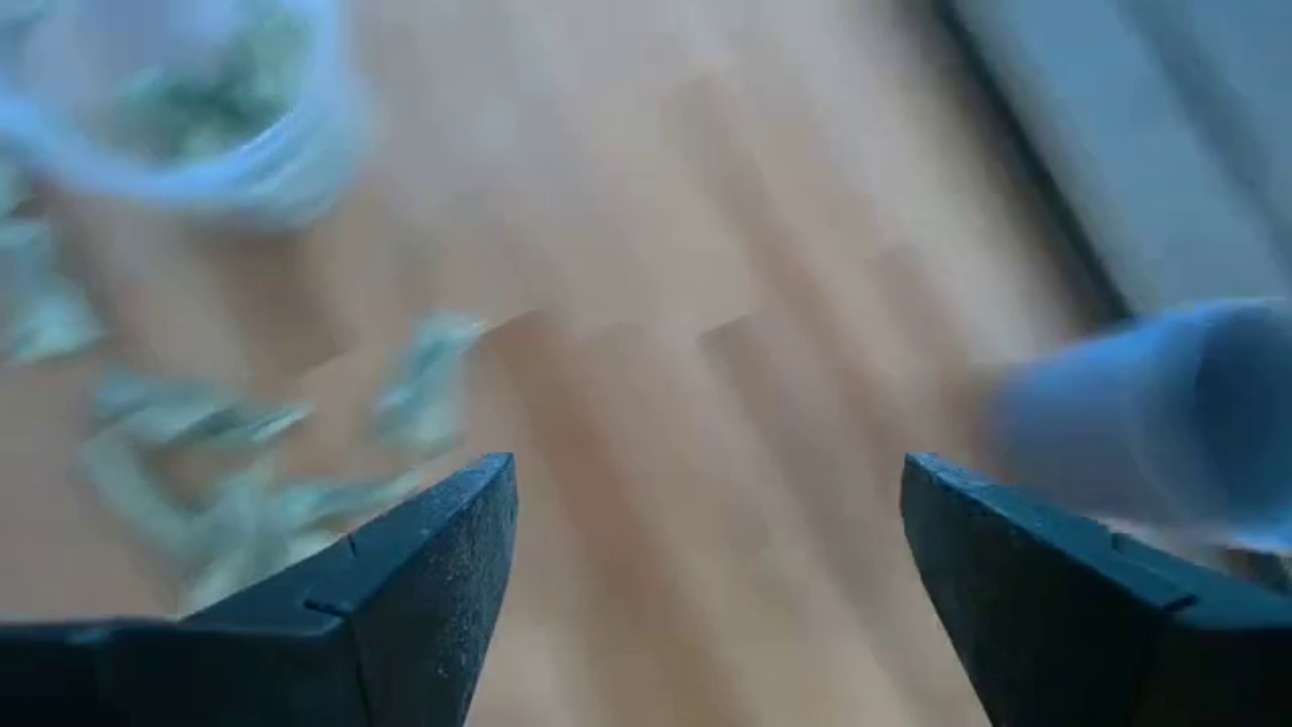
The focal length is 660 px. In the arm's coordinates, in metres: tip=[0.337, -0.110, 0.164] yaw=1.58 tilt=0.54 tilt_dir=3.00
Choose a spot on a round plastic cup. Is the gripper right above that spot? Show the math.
Round plastic cup: pixel (1141, 425)
Spot straight below the gripper: (637, 481)
Offset right in the picture ≈ 0.166 m
Offset up in the picture ≈ 0.018 m
Picture right, in the arm's axes = (cos(yaw), sin(yaw)) = (cos(1.58), sin(1.58)) = (-0.009, 1.000)
Picture up, in the arm's axes = (-sin(yaw), cos(yaw)) = (-1.000, -0.009)
Move = offset right * picture right + offset up * picture up = 0.166 * (-0.009, 1.000) + 0.018 * (-1.000, -0.009) = (-0.019, 0.166) m
Target = tip + move = (0.337, -0.110) + (-0.019, 0.166) = (0.318, 0.056) m
Distance to move = sqrt((-0.019)^2 + 0.166^2) = 0.167 m
Lined up (within 0.02 m)? 0.167 >= 0.02, so no
